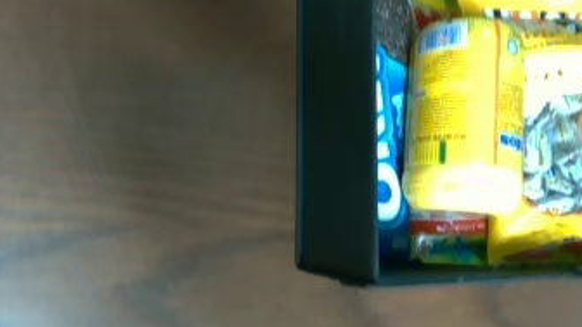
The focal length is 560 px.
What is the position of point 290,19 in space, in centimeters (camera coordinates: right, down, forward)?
(-0.1, -8.1, 31.8)

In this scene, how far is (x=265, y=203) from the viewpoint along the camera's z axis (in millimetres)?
304

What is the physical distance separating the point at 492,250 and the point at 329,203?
99 millimetres

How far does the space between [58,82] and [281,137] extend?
117 mm

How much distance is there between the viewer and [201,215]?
291 mm

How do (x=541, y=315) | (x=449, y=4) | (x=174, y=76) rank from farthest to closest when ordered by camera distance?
1. (x=541, y=315)
2. (x=449, y=4)
3. (x=174, y=76)

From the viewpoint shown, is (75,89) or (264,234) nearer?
(75,89)

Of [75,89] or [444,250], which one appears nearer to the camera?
[75,89]

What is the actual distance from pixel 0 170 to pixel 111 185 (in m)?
0.050

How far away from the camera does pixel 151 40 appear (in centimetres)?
28.9

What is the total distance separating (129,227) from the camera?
278 millimetres

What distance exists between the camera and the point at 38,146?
266mm

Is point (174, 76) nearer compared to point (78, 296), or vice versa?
point (78, 296)

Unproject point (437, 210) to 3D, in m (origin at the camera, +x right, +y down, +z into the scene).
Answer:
(0.070, 0.023, 0.270)

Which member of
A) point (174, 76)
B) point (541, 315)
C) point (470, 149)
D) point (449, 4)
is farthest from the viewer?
point (541, 315)

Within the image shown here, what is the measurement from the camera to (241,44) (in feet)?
1.005

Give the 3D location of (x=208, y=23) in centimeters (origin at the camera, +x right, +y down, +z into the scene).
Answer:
(-4.4, -7.5, 30.1)

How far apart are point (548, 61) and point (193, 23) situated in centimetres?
19.2

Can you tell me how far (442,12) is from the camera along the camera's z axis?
31.9 centimetres

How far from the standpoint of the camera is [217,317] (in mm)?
289

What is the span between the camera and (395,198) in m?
0.285

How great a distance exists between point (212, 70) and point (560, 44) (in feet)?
0.623

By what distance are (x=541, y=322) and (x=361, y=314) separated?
0.132m
